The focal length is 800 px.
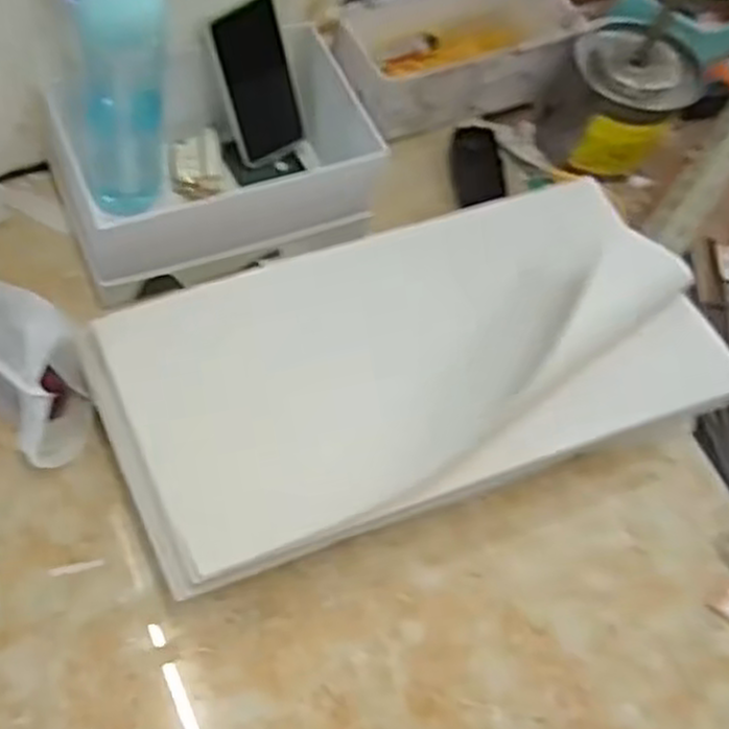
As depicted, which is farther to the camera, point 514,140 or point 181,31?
point 514,140

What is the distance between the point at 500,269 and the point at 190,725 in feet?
1.865

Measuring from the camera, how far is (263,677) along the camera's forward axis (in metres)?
0.652

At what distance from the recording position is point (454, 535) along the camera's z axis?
76.7 centimetres

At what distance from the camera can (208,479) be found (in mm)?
664

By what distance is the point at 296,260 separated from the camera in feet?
2.894

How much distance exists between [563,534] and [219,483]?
0.335 m

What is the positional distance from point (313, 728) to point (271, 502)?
19.4cm

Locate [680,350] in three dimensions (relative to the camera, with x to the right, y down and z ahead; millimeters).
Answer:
(282, -2, 863)

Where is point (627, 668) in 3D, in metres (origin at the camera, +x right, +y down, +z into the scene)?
(0.221, 0.277, 0.749)

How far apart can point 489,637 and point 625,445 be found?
0.884ft

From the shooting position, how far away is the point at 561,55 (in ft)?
3.451

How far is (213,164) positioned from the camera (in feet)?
3.019

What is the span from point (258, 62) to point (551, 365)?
16.97 inches

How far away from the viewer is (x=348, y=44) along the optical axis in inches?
37.13

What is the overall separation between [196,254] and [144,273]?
0.058m

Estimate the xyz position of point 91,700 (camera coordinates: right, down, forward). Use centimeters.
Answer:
(-23.0, 28.4, 60.7)

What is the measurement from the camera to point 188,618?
660 mm

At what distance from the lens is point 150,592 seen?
0.671 meters
